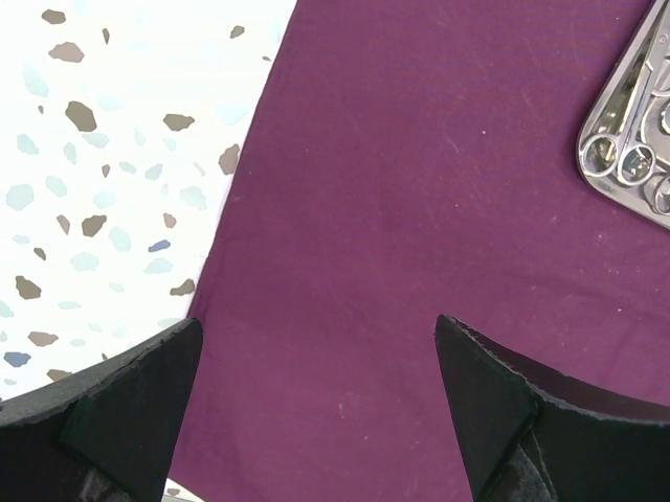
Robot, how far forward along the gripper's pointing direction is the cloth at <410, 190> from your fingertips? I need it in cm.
13.4 centimeters.

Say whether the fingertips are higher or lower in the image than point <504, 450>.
Higher.

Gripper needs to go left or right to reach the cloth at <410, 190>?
Right.

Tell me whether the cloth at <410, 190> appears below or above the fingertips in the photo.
Above.

